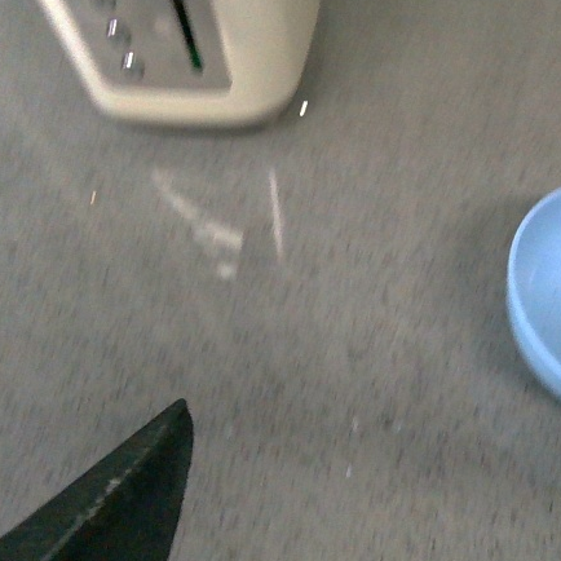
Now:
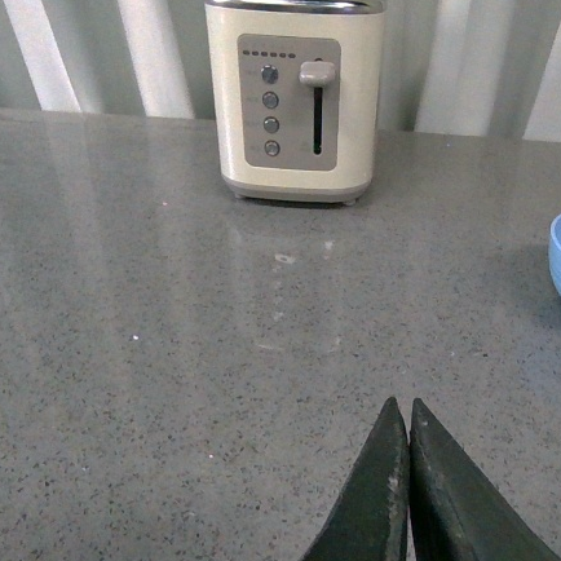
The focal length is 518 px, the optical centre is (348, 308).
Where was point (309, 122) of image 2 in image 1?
[175, 28]
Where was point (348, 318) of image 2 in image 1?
[230, 359]
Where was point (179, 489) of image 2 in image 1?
out of view
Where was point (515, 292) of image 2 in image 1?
[464, 300]
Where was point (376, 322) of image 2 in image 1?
[265, 366]
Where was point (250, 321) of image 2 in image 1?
[104, 368]
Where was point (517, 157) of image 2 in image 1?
out of view
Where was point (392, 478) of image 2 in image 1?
on the gripper
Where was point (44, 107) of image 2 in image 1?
out of view
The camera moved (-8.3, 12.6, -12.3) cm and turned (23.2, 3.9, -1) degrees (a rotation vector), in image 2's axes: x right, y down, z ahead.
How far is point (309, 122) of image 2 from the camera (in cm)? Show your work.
In image 1: (175, 28)
Lens distortion: small
Corrected for the turn = (175, 28) rotated by (-23.2, -3.9, 1) degrees = (161, 255)
Disparity in x = 161 - 309 = -148 px
Pixels from centre = 161 - 348 = -187 px
Depth = (focal length * move right - pixels from centre * move ahead) / disparity = (518 * (-8.3) - (-187) * (-12.3)) / (-148) = (-4299.4 - 2300.1) / (-148) = -6599.5 / (-148) = 44.6 cm
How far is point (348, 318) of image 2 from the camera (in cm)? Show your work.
In image 1: (230, 359)
Lens distortion: small
Corrected for the turn = (230, 359) rotated by (-23.2, -3.9, 1) degrees = (170, 594)
Disparity in y = 594 - 318 = 276 px
Pixels from centre = 594 - 308 = 286 px
Depth = (focal length * move down - pixels from centre * move ahead) / disparity = (518 * 12.6 - 286 * (-12.3)) / 276 = (6526.8 - (-3517.8)) / 276 = 10044.6 / 276 = 36.4 cm
